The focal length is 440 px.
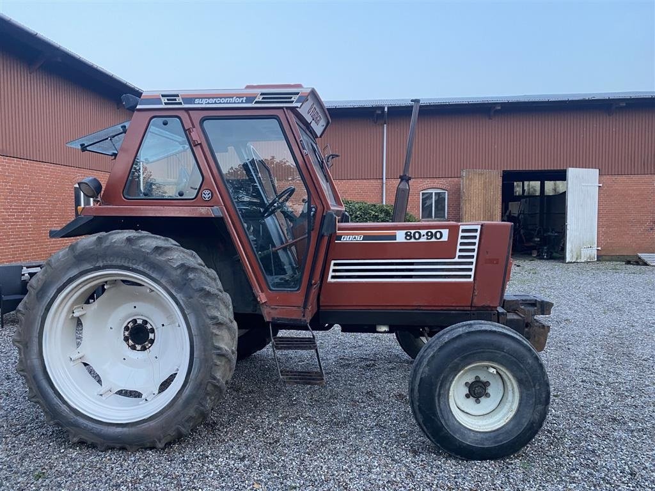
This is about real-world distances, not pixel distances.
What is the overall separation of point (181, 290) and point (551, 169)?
1520 centimetres

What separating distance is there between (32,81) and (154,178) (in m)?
9.39

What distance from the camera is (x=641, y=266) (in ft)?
44.8

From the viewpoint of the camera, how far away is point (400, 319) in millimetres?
3379

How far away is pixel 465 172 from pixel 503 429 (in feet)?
42.4

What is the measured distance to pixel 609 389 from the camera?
13.2 ft

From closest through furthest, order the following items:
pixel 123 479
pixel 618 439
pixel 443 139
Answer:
pixel 123 479 → pixel 618 439 → pixel 443 139

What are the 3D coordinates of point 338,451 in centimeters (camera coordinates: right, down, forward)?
(7, 136, 289)

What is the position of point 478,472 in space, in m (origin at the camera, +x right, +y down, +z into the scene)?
(0.92, 1.38, 2.66)

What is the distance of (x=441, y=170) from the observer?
15.2 meters

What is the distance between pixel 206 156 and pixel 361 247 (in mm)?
1303

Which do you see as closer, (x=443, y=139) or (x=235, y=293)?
(x=235, y=293)

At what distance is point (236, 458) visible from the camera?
278cm

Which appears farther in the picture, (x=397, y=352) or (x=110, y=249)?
(x=397, y=352)

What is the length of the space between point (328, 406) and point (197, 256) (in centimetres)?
165

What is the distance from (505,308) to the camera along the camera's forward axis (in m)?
3.48

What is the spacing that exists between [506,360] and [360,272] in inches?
46.0

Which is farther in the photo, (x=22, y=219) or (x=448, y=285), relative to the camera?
(x=22, y=219)

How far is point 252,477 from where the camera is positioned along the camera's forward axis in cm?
259

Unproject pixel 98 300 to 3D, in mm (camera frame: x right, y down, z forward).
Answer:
(-1647, 397, 3133)

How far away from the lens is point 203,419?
2.80 metres

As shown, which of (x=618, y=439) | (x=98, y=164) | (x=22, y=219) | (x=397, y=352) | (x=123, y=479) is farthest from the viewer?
(x=98, y=164)

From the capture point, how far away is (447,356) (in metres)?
2.78
